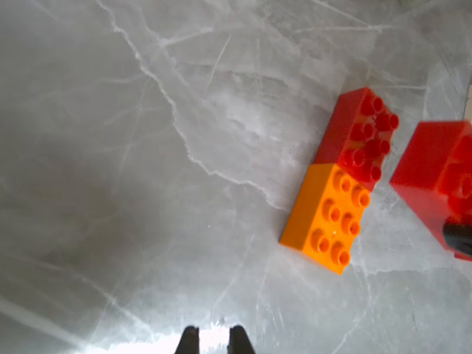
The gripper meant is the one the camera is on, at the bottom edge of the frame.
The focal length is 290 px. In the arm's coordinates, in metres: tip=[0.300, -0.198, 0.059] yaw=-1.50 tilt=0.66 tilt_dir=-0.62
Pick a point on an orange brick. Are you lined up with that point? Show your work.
Orange brick: pixel (322, 229)
Spot straight below the gripper: (168, 298)
Error right in the image: about 0.077 m
Error up in the image: about 0.028 m
Image right, in the arm's axes = (cos(yaw), sin(yaw)) = (cos(-1.50), sin(-1.50)) = (0.071, -0.997)
Image up, in the arm's axes = (-sin(yaw), cos(yaw)) = (0.997, 0.071)
Move = error right * image right + error up * image up = 0.077 * (0.071, -0.997) + 0.028 * (0.997, 0.071) = (0.033, -0.075) m
Target = tip + move = (0.300, -0.198) + (0.033, -0.075) = (0.333, -0.273) m
Length of the move = sqrt(0.033^2 + (-0.075)^2) = 0.082 m
Lined up (within 0.02 m)? 0.082 >= 0.02, so no
